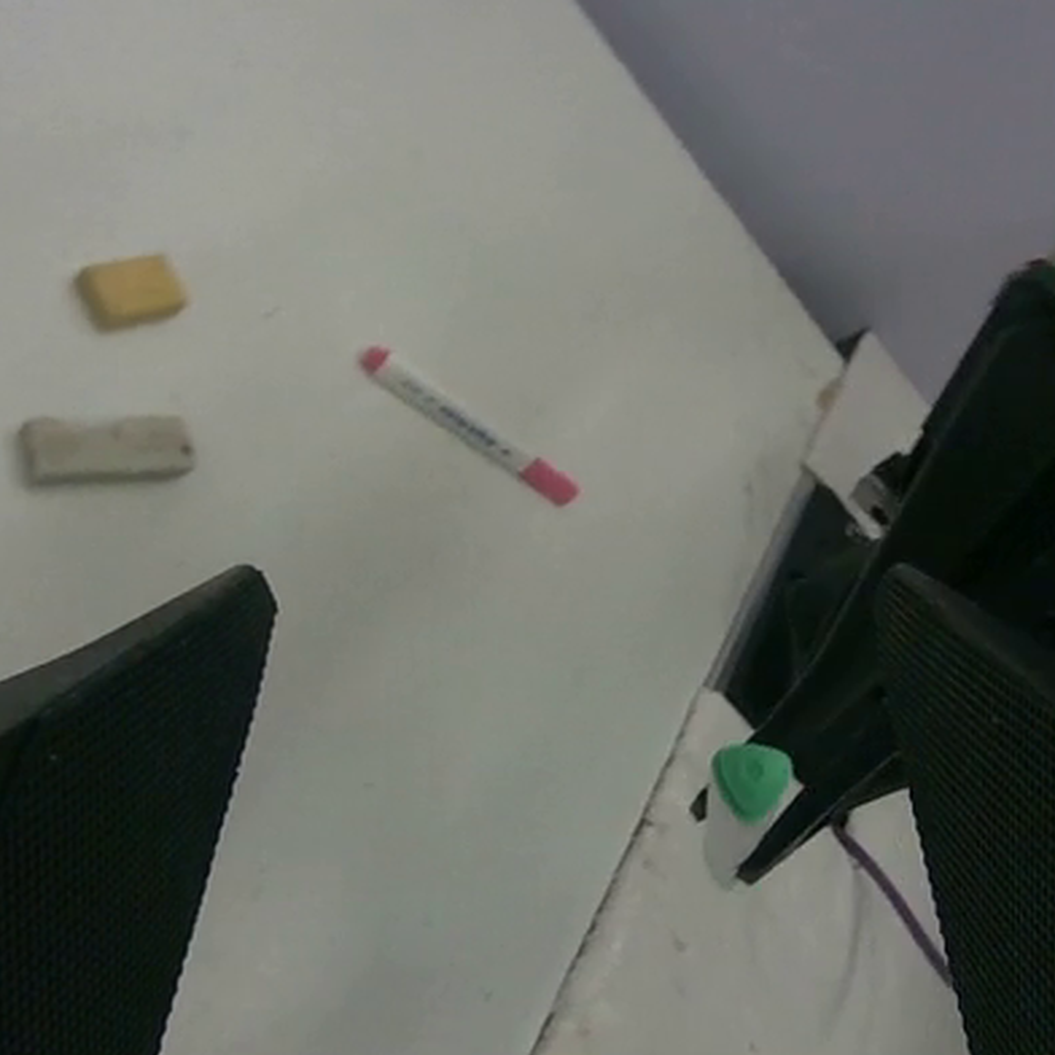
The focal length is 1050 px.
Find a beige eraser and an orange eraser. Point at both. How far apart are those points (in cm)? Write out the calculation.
Beige eraser: at (106, 450), depth ≈ 35.8 cm
Orange eraser: at (133, 289), depth ≈ 38.6 cm
Gap across the image ≈ 6.0 cm
Depth gap = 38.6 - 35.8 = 2.8 cm
Total distance = √(gap across the image² + depth gap²) = √(6.0² + 2.8²) = 6.6 cm
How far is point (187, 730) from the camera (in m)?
0.123
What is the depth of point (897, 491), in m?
0.238
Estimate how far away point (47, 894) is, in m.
0.095
